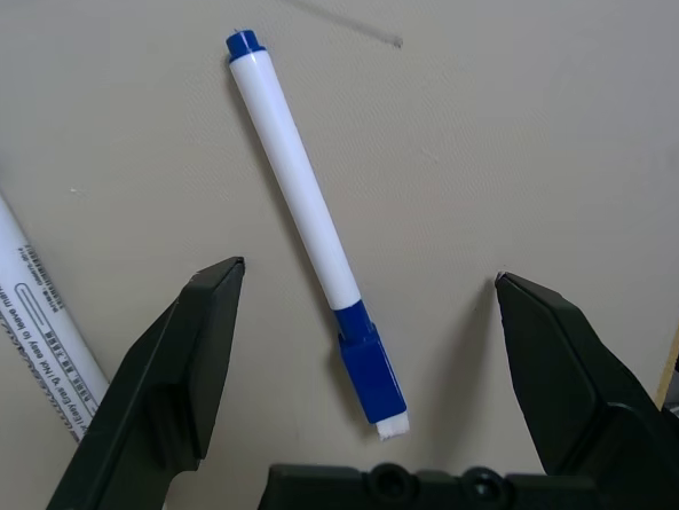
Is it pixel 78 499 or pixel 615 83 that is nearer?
pixel 78 499

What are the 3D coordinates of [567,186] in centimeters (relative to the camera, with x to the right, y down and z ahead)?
(7.2, -2.2, 14.4)

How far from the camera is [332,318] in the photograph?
0.15 meters

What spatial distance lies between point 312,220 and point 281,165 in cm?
1.8

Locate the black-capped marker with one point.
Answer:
(25,306)

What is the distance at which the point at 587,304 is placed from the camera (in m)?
0.15

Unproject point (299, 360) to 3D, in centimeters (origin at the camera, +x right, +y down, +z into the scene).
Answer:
(-1.4, 3.6, 15.2)

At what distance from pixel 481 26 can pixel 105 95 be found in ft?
0.37

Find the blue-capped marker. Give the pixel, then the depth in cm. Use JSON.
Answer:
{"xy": [313, 228], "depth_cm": 13.5}

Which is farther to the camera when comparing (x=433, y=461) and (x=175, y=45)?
(x=433, y=461)

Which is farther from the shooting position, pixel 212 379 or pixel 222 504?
pixel 222 504

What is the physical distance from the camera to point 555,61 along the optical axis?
0.448 feet

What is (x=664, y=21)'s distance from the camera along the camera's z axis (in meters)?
0.14

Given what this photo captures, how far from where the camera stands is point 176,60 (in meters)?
0.13

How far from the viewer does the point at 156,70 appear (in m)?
0.13

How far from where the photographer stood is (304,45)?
0.13m

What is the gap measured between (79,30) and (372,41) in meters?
0.08

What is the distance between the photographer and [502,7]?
13.6 cm

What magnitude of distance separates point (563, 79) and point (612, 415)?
0.338 feet
